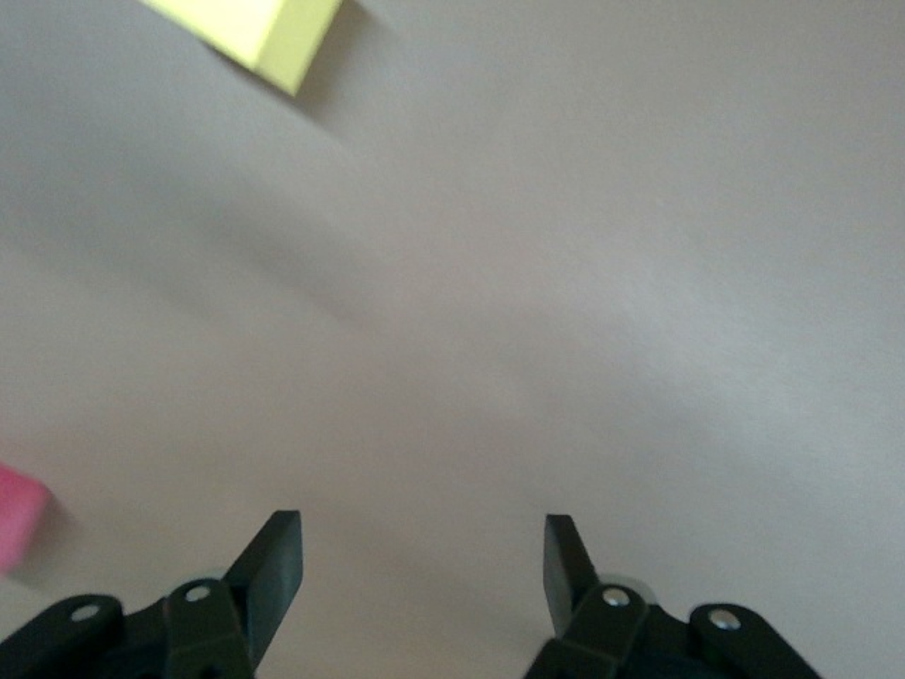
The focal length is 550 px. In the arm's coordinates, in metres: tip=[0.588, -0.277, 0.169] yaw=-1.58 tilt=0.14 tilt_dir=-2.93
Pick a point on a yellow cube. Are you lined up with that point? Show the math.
Yellow cube: at (272, 36)
Where the gripper would land: (431, 384)
Error right in the picture: about -0.063 m
Error up in the picture: about 0.176 m
Picture right, in the arm's axes = (cos(yaw), sin(yaw)) = (cos(-1.58), sin(-1.58)) = (-0.009, -1.000)
Picture up, in the arm's axes = (-sin(yaw), cos(yaw)) = (1.000, -0.009)
Move = error right * picture right + error up * picture up = -0.063 * (-0.009, -1.000) + 0.176 * (1.000, -0.009) = (0.177, 0.061) m
New position = tip + move = (0.588, -0.277) + (0.177, 0.061) = (0.765, -0.216) m
Length of the move = sqrt(0.177^2 + 0.061^2) = 0.187 m
Lined up (within 0.02 m)? 0.187 >= 0.02, so no
